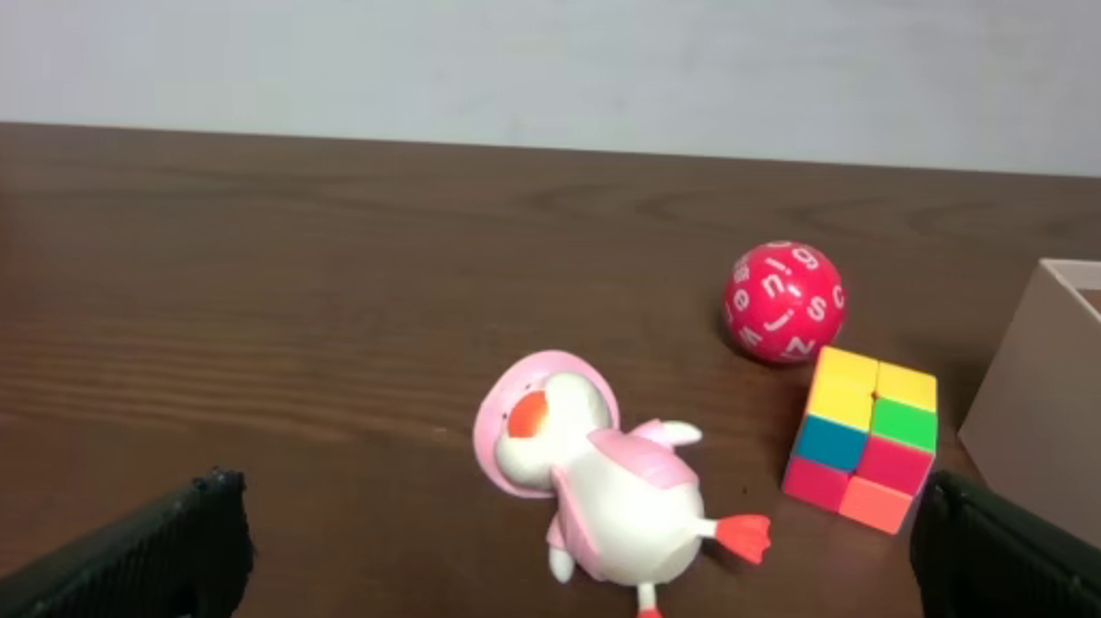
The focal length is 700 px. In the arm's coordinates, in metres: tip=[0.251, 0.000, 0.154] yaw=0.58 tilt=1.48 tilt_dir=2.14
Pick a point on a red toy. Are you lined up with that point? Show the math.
Red toy: at (784, 295)
Going straight down, the gripper lands: below the image
Offset right in the image ≈ 0.112 m
Offset up in the image ≈ 0.223 m
Image right, in the arm's axes = (cos(yaw), sin(yaw)) = (cos(0.58), sin(0.58)) = (0.836, 0.548)
Image up, in the arm's axes = (-sin(yaw), cos(yaw)) = (-0.548, 0.836)
Move = offset right × image right + offset up × image up = 0.112 × (0.836, 0.548) + 0.223 × (-0.548, 0.836) = (-0.029, 0.248) m
Goal = tip + move = (0.251, 0.000) + (-0.029, 0.248) = (0.222, 0.248) m
Distance to move = √((-0.029)² + 0.248²) = 0.250 m
Lined up (within 0.02 m)? 0.250 ≥ 0.02, so no
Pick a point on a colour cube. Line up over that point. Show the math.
Colour cube: at (859, 464)
Going straight down, the gripper lands: below the image
Offset right in the image ≈ 0.123 m
Offset up in the image ≈ 0.132 m
Image right, in the arm's axes = (cos(yaw), sin(yaw)) = (cos(0.58), sin(0.58)) = (0.836, 0.548)
Image up, in the arm's axes = (-sin(yaw), cos(yaw)) = (-0.548, 0.836)
Move = offset right × image right + offset up × image up = 0.123 × (0.836, 0.548) + 0.132 × (-0.548, 0.836) = (0.030, 0.178) m
Goal = tip + move = (0.251, 0.000) + (0.030, 0.178) = (0.281, 0.178) m
Distance to move = √(0.030² + 0.178²) = 0.181 m
Already lined up (within 0.02 m)? 0.181 ≥ 0.02, so no
